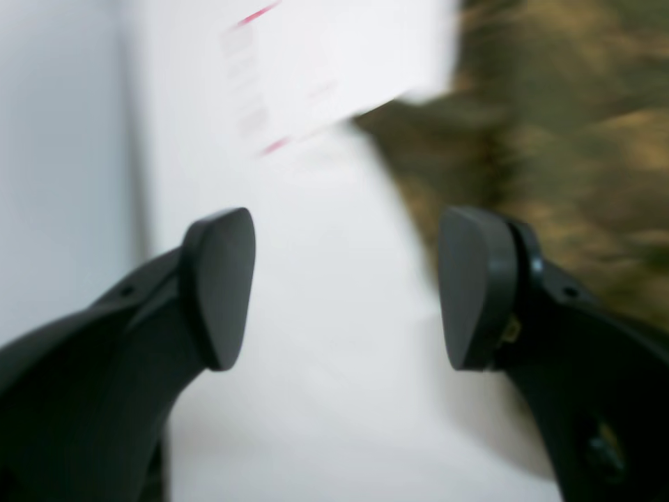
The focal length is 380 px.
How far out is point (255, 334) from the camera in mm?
326

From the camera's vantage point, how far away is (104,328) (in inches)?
2.65

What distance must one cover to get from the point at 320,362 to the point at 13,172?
0.362m

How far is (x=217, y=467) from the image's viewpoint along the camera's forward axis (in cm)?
32.4

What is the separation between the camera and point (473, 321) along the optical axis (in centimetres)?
8.2

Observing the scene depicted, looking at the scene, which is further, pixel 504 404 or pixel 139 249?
pixel 139 249

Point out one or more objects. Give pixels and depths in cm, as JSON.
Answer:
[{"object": "shirt", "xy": [635, 139], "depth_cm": 21.0}]

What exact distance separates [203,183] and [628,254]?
35.7 centimetres

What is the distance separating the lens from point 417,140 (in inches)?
10.90

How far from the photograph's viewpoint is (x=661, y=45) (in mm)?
209

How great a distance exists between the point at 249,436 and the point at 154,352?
0.890 feet

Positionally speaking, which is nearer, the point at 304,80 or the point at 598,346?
the point at 598,346

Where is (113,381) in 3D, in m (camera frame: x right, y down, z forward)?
(-0.039, 0.023, 0.069)

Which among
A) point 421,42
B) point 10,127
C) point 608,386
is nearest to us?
point 608,386

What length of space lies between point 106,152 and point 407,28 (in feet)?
1.233

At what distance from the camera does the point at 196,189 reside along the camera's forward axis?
1.292 ft

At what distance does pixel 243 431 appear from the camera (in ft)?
1.038

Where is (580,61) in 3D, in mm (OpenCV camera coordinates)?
(155, -120, 229)
